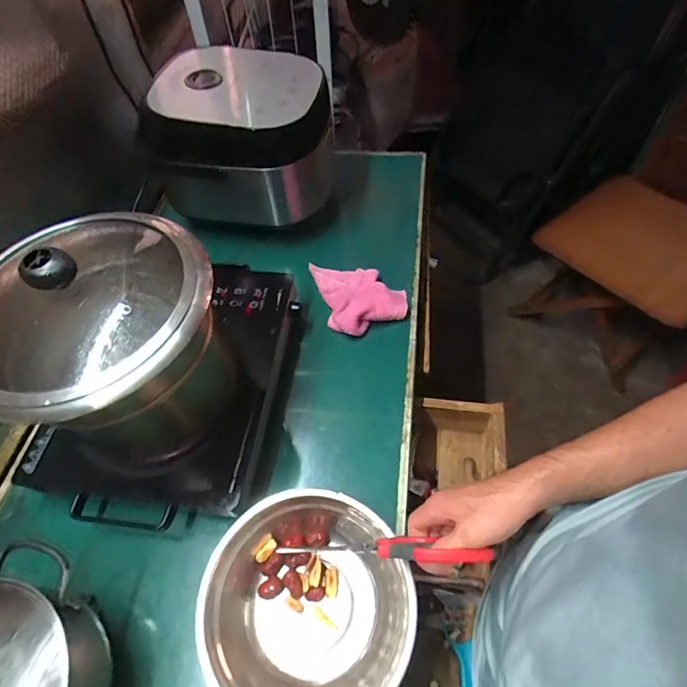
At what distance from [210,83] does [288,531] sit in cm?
76.9

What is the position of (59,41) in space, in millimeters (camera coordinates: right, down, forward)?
(-464, -494, 704)

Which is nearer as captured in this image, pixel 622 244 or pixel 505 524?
pixel 505 524

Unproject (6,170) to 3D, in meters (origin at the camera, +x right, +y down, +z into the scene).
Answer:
(-0.639, -0.328, 0.817)

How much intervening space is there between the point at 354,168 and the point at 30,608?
0.95 m

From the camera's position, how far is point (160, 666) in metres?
0.51

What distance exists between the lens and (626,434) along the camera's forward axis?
1.258 feet

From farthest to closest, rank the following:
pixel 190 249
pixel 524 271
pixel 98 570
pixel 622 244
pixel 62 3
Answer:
pixel 524 271
pixel 622 244
pixel 62 3
pixel 98 570
pixel 190 249

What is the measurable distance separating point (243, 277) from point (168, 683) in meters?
0.57

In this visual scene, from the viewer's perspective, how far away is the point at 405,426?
2.144 feet

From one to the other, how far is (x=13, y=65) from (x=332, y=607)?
0.96 m

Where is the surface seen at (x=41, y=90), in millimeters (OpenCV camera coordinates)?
(-523, -438, 746)

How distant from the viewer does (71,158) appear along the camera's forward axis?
2.723 ft

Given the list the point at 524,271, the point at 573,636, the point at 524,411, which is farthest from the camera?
the point at 524,271

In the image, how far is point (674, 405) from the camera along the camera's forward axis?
377mm

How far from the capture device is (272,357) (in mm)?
688

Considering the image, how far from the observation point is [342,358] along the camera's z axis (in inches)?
28.60

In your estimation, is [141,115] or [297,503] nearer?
[297,503]

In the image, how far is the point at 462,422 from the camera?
77.1 centimetres

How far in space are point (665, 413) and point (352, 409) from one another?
40.9 centimetres

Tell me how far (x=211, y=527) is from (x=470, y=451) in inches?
18.07

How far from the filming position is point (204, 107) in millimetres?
1109

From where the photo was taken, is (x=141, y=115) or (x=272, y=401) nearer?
(x=272, y=401)
